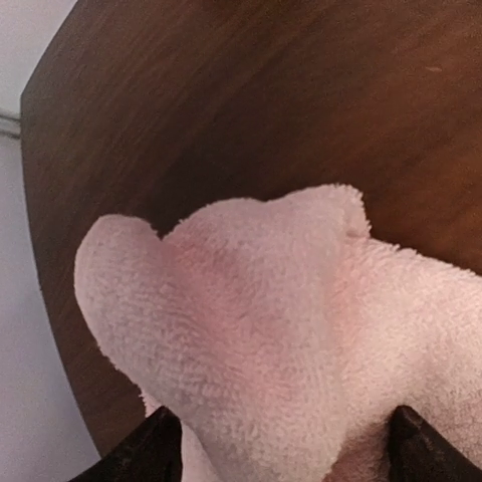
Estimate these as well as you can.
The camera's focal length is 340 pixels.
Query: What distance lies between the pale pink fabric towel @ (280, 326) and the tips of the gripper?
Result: 39 millimetres
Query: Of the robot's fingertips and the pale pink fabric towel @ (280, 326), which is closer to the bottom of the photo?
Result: the robot's fingertips
